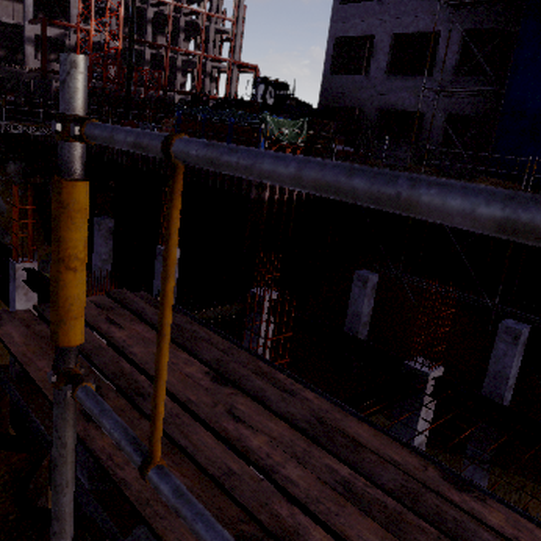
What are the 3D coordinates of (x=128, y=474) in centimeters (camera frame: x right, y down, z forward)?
(-60, 85, 208)

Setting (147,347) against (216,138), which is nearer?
(147,347)

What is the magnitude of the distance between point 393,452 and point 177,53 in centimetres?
5702

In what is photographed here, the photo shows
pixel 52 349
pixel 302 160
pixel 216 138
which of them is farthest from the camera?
pixel 216 138

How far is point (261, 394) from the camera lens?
2850 mm

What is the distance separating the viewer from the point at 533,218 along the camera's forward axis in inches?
13.5

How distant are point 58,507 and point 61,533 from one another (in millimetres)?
73

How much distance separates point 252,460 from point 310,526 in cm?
41

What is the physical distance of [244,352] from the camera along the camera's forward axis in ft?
11.1

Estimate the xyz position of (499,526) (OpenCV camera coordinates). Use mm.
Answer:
(931, 1045, 2162)

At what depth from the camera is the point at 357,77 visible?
29511mm

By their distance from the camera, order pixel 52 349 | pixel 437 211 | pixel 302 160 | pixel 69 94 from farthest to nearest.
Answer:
pixel 52 349 > pixel 69 94 > pixel 302 160 > pixel 437 211

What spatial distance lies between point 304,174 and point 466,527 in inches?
83.3

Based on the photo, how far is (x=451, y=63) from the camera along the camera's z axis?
25.6m

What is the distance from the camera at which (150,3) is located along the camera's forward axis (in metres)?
49.0

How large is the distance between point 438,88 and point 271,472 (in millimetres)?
27280

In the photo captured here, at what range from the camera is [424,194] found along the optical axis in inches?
15.6

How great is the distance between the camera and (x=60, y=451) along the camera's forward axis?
3.46 ft

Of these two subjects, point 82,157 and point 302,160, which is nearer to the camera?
point 302,160

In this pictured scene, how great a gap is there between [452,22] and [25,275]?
76.2 ft

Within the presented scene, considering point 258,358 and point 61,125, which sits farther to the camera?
point 258,358

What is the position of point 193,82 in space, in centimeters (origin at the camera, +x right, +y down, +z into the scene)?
(-1035, -2483, 6422)

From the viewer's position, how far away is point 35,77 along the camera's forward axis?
42.0m
